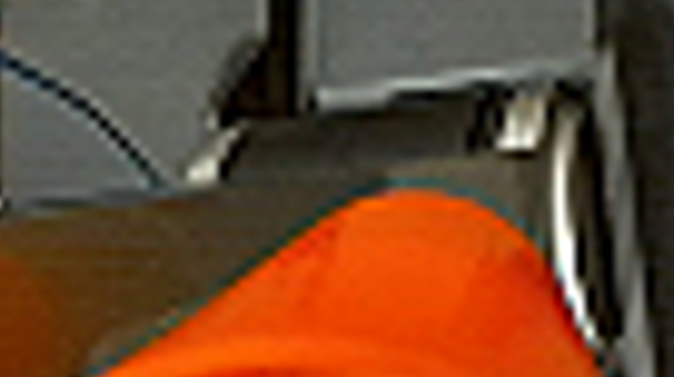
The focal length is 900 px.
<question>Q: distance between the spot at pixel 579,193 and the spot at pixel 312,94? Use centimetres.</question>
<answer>22.1</answer>
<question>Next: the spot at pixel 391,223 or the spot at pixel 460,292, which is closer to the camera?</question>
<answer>spot at pixel 460,292</answer>
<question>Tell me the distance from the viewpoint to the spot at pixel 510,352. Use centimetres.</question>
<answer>11.5</answer>
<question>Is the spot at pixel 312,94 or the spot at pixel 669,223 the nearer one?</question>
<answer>spot at pixel 669,223</answer>
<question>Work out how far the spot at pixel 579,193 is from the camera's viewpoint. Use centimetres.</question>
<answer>33.4</answer>
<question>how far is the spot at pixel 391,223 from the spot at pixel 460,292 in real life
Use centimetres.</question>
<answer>4.4</answer>
